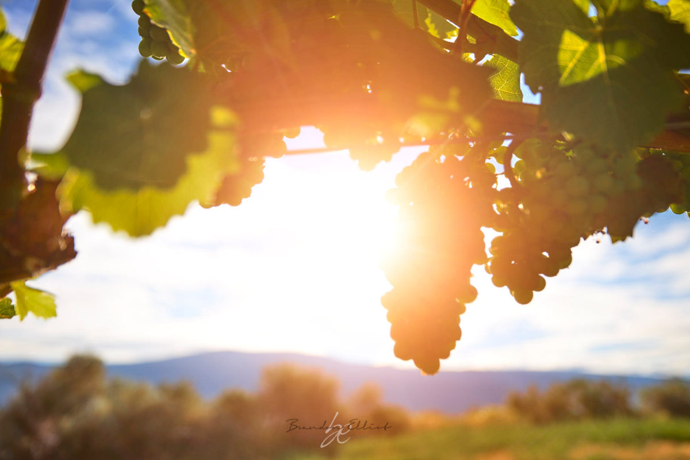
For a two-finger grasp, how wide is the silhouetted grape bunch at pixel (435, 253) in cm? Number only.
7.4
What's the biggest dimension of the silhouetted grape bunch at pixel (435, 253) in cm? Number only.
18.3
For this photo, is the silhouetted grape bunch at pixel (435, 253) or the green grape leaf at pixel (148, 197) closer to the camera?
green grape leaf
